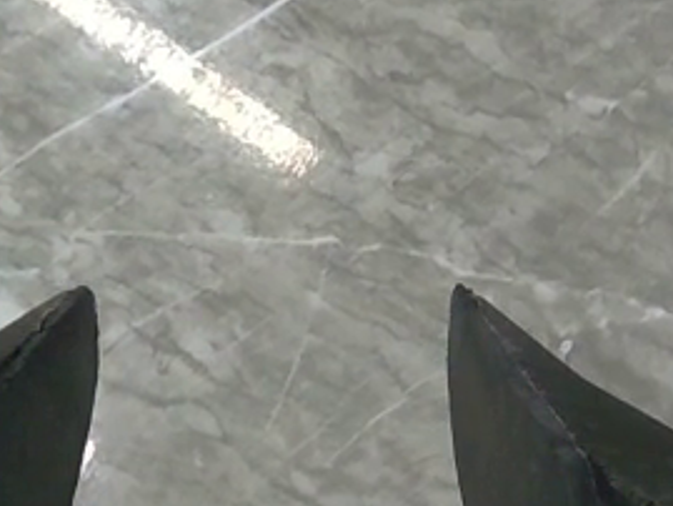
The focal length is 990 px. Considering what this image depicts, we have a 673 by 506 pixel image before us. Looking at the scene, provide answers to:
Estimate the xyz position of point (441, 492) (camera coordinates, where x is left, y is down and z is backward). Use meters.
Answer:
(-0.034, 0.077, -0.326)

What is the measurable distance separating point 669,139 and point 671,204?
0.073ft

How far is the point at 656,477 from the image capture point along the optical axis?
0.081 m

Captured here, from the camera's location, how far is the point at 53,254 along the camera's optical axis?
346 millimetres

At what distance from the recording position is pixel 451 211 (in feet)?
1.103

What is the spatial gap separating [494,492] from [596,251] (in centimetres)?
23.1

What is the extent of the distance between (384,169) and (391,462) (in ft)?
0.321

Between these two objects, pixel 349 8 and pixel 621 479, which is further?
pixel 349 8

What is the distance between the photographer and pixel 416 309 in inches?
13.12

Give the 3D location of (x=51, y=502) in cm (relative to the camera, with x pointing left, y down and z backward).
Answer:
(3.6, 3.1, -12.4)

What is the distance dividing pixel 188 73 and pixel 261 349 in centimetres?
10.2

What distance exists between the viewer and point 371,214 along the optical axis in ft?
1.110

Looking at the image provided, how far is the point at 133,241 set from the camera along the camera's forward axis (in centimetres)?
34.4

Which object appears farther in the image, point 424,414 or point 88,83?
point 88,83

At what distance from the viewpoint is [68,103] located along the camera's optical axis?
352mm

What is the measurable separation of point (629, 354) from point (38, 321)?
24.0 cm

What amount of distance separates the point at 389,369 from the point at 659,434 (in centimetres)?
24.0

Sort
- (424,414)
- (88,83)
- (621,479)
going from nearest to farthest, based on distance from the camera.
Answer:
(621,479) < (424,414) < (88,83)

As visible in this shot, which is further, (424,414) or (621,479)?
(424,414)

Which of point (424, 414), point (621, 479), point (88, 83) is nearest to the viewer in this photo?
point (621, 479)

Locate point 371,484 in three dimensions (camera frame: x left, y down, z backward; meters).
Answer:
(-0.011, 0.075, -0.328)

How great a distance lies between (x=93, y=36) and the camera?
0.355 meters

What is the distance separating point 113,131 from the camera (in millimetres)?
350
